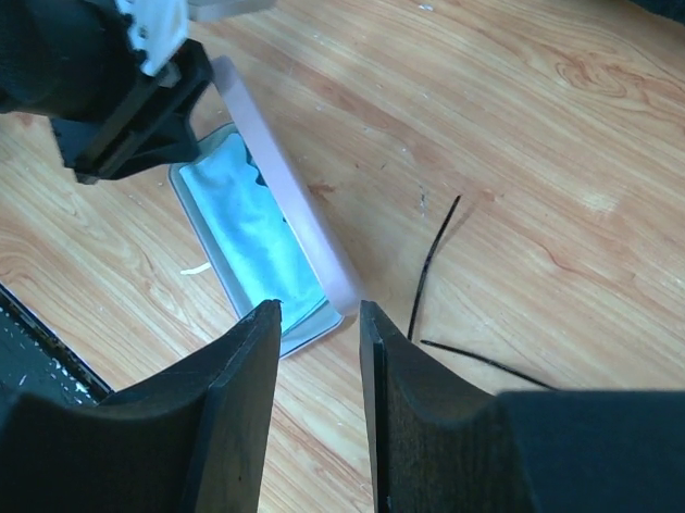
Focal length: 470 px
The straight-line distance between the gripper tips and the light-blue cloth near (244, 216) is 19.1 centimetres.
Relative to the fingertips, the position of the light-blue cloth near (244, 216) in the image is higher.
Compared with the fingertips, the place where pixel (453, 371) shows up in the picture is lower.
